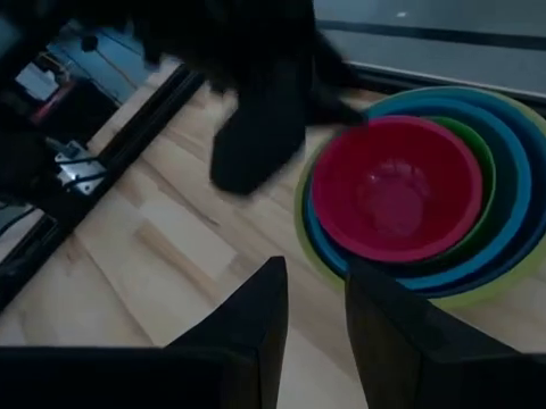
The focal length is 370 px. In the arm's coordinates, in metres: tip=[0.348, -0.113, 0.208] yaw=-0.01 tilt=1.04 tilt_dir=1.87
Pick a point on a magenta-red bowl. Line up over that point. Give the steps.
Magenta-red bowl: at (397, 186)
Where the gripper would land: (432, 383)
Offset right in the picture ≈ 0.011 m (as if seen from straight overhead; perspective puts the point's pixel left of the landing spot)
Offset up in the picture ≈ 0.144 m
Picture right, in the arm's axes = (cos(yaw), sin(yaw)) = (cos(-0.01), sin(-0.01)) = (1.000, -0.010)
Picture up, in the arm's axes = (-sin(yaw), cos(yaw)) = (0.010, 1.000)
Move = offset right × picture right + offset up × picture up = 0.011 × (1.000, -0.010) + 0.144 × (0.010, 1.000) = (0.012, 0.144) m
Goal = tip + move = (0.348, -0.113) + (0.012, 0.144) = (0.360, 0.031) m
Distance to move = √(0.012² + 0.144²) = 0.144 m
Lined up before moving (within 0.02 m)? 0.144 ≥ 0.02, so no
